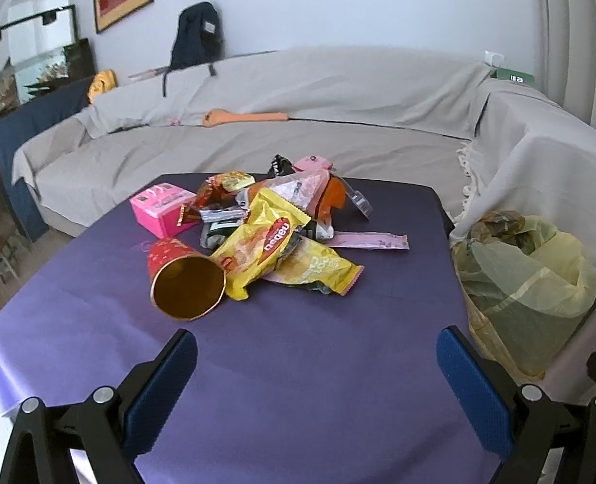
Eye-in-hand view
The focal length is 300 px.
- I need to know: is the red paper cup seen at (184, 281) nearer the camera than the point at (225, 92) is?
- yes
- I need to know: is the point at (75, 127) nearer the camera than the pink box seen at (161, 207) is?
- no
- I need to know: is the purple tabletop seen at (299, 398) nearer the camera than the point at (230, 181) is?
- yes
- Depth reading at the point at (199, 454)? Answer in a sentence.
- It's about 0.163 m away.
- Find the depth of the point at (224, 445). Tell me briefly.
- About 0.170 m.
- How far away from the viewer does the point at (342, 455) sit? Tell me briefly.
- 0.160 m, roughly.
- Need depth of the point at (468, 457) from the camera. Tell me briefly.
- Around 0.139 m.
